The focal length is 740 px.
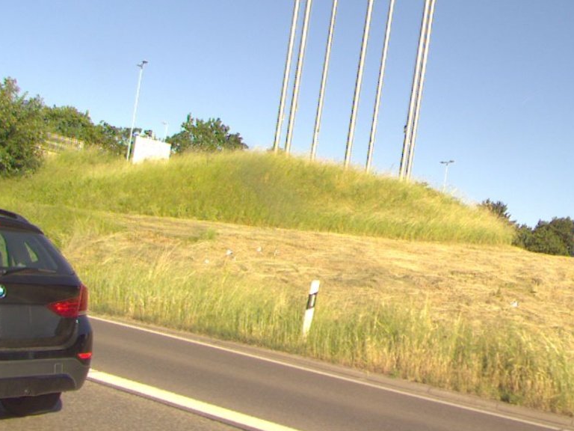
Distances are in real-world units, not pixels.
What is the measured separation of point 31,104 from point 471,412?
40168 mm

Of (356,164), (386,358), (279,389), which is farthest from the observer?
(356,164)

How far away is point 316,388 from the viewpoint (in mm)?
8893

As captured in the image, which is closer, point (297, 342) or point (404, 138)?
point (297, 342)

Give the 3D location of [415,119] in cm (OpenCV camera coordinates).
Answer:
(774, -557, 4419)

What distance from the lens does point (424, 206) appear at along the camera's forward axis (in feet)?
114

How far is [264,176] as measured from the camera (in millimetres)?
34897

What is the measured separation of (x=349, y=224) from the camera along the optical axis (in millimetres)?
30776

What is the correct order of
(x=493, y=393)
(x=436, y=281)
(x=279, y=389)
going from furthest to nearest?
(x=436, y=281), (x=493, y=393), (x=279, y=389)

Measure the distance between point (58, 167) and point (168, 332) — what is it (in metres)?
34.7

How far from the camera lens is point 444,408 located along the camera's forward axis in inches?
339

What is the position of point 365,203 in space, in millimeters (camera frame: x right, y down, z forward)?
(3536, -525, 32953)

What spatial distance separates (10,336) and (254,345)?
298 inches

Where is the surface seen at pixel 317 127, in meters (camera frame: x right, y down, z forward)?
(2.00, -5.22, 46.92)

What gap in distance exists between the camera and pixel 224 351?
37.2ft

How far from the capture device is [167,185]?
1357 inches

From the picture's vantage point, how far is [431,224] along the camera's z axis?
32.6m

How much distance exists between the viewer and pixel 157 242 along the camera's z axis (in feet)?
78.7

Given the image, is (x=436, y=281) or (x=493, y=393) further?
(x=436, y=281)

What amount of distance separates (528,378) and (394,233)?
21835 mm

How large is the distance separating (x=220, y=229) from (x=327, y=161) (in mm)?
13944

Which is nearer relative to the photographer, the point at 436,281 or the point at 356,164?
the point at 436,281

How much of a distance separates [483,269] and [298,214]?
940 cm
